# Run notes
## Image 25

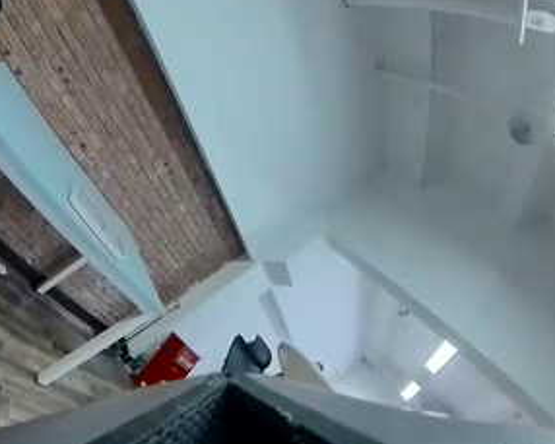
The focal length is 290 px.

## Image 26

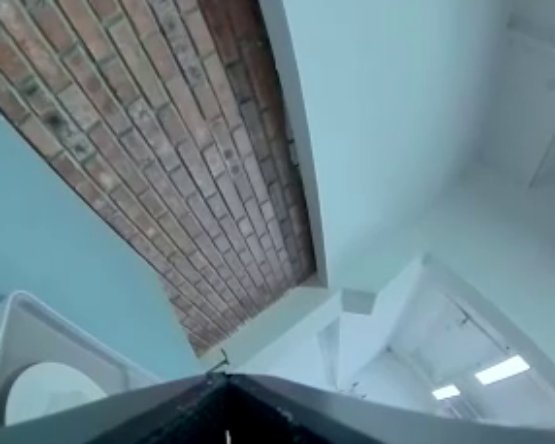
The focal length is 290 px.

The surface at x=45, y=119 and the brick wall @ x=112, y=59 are 0.7 ft apart.
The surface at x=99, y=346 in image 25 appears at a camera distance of 3.9 ft.
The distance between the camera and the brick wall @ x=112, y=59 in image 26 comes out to 1.9 ft.
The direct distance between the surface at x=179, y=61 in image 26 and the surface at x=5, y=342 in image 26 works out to 2.4 ft.
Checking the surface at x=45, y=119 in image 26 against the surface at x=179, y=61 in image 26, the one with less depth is the surface at x=45, y=119 in image 26.
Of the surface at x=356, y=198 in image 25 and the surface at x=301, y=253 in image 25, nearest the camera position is the surface at x=301, y=253 in image 25.
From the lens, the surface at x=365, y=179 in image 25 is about 10.2 ft away.
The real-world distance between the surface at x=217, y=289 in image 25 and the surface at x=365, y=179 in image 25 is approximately 6.2 ft.
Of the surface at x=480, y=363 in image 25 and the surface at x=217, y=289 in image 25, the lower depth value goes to the surface at x=480, y=363 in image 25.
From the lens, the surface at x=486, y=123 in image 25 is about 7.1 ft away.
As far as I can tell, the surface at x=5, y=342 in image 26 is 0.6 ft from the camera.
